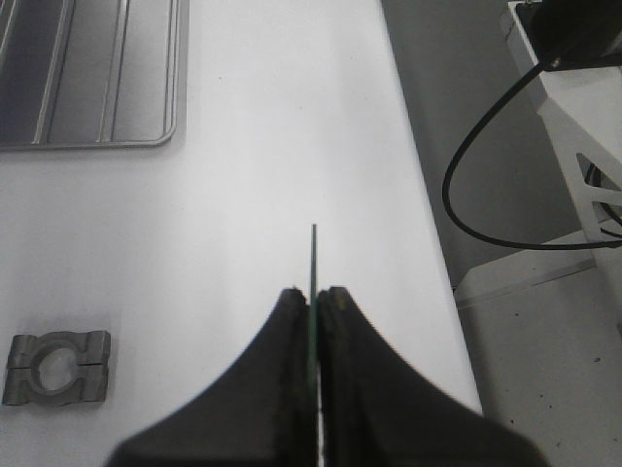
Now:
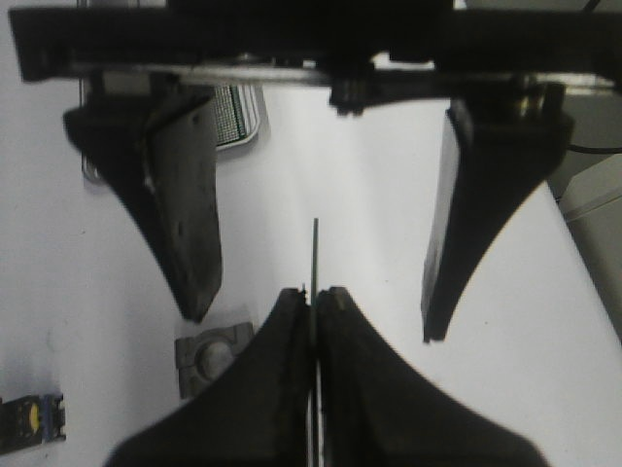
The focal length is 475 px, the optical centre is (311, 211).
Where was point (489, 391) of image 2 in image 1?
hidden
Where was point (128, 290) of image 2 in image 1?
out of view
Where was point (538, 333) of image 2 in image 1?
hidden
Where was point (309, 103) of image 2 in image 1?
[232, 122]
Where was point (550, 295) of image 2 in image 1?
[424, 355]
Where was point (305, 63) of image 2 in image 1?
moved
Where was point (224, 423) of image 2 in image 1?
on the gripper
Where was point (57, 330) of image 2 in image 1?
out of view
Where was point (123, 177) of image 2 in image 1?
moved
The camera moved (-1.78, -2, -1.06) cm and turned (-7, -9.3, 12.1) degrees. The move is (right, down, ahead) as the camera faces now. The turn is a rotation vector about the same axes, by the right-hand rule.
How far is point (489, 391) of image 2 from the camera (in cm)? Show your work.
In image 1: hidden, so can't triangulate
Estimated depth ≈ 28.6 cm
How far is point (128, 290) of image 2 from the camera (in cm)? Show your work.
In image 1: out of view, so can't triangulate
Estimated depth ≈ 34.7 cm
